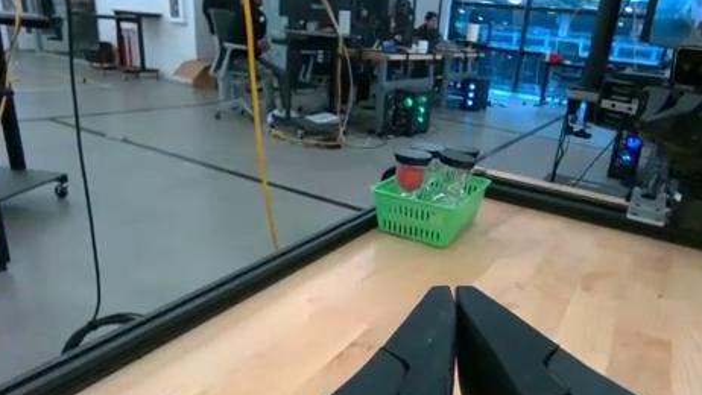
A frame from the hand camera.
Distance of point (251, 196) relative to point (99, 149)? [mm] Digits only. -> 1445
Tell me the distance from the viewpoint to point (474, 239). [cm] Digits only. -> 60.4
